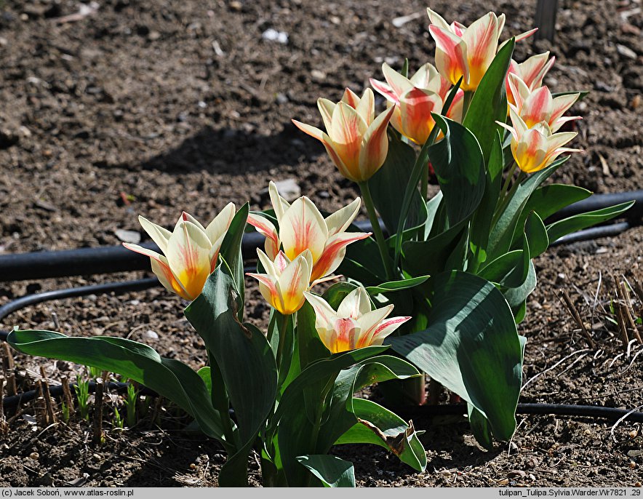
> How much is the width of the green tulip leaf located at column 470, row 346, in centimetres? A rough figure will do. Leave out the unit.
8
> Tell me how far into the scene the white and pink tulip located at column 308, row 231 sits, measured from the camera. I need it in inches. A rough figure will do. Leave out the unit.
30
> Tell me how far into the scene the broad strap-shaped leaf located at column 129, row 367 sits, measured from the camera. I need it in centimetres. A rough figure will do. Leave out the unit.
79
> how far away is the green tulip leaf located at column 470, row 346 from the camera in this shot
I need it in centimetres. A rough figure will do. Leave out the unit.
83
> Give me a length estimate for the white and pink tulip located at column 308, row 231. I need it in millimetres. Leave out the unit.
84
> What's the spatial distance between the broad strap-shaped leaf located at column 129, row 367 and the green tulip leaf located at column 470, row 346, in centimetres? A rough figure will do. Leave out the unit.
25
